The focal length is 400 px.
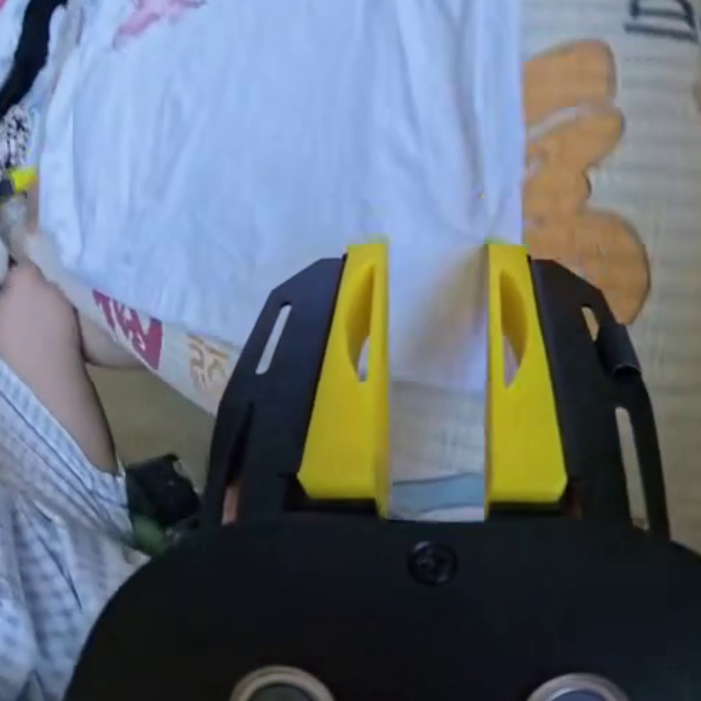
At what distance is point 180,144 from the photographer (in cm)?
26.5

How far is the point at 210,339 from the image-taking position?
0.272 m

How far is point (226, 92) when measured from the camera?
0.231m

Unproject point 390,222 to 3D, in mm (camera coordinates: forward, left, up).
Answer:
(182, -18, 60)

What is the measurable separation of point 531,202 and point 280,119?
15.3 centimetres

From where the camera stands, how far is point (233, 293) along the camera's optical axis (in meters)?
0.251

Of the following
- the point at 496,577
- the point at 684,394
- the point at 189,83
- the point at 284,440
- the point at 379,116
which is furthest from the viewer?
the point at 189,83

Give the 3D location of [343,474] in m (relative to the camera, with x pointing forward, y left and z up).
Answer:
(0.070, 0.002, -0.021)

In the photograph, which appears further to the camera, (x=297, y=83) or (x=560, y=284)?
(x=297, y=83)

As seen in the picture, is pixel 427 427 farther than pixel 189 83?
No

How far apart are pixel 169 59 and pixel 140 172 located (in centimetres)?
9.9

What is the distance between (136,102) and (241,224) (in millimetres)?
209

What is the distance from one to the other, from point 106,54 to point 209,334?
14.87 inches

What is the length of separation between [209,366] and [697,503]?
29.2 centimetres

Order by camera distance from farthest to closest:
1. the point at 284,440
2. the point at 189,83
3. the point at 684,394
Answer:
the point at 189,83
the point at 684,394
the point at 284,440

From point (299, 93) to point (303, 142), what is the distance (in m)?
0.031

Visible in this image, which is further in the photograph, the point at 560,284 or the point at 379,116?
the point at 379,116

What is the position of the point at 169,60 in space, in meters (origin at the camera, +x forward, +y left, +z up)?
(0.269, 0.169, 0.228)

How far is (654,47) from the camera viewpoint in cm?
10.0

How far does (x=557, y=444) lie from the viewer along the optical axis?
6.5cm

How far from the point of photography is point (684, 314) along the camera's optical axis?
12.1 cm

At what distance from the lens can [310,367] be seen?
86 mm

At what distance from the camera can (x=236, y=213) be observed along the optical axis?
23.8cm
